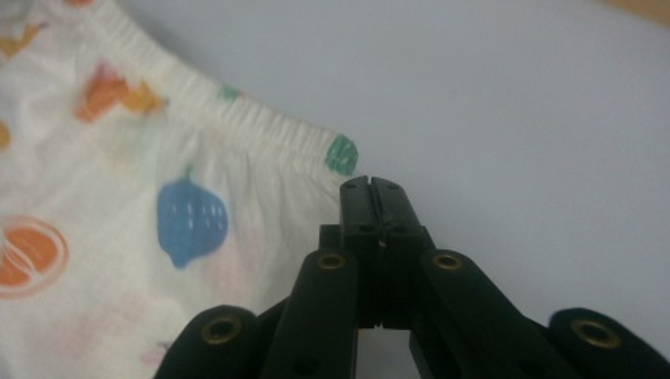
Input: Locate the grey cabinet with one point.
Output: I can't see the grey cabinet here.
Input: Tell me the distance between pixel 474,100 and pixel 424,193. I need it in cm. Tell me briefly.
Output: approx 7.5 cm
